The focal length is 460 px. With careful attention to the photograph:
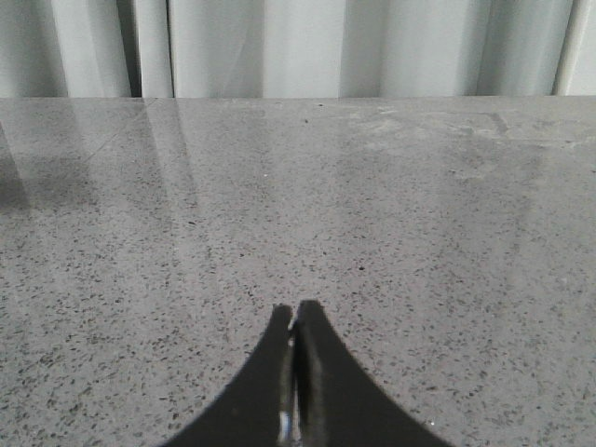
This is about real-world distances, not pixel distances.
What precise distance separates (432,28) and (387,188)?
1.107 ft

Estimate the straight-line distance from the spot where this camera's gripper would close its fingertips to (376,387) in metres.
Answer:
0.041

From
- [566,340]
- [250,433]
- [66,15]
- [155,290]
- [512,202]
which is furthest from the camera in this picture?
[66,15]

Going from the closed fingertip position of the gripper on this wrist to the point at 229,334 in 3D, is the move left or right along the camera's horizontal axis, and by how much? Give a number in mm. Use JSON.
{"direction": "left", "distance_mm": 35}

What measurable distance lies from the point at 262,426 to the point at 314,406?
0.035ft

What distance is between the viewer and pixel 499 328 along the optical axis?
0.754ft

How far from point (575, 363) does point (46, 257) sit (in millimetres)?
296

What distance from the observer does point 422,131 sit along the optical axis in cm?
51.2

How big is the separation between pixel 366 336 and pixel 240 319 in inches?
2.52

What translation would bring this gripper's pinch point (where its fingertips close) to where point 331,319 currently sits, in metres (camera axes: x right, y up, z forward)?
(0.016, -0.023, 0.119)

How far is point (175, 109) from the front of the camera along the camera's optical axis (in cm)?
59.9

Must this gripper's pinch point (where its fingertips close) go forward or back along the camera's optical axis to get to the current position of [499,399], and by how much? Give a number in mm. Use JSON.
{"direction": "forward", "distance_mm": 75}

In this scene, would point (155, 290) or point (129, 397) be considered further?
point (155, 290)

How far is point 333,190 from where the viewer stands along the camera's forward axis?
1.238 feet

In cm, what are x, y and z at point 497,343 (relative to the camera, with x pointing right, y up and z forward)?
(9.7, -6.2, 22.0)

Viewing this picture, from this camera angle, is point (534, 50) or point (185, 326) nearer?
point (185, 326)

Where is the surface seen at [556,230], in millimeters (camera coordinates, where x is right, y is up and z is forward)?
(179, -12, 316)

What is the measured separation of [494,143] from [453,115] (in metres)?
0.109

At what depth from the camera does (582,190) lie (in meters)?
0.373

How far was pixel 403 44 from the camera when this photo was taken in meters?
0.623

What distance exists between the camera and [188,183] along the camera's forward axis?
1.281ft

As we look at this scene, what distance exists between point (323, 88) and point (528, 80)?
11.24 inches

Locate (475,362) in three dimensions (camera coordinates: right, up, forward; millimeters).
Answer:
(82, -68, 210)

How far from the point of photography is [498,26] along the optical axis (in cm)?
63.1

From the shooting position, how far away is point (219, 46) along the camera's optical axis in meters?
0.621

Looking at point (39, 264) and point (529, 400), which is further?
point (39, 264)

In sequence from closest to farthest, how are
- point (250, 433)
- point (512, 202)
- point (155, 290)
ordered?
point (250, 433) → point (155, 290) → point (512, 202)
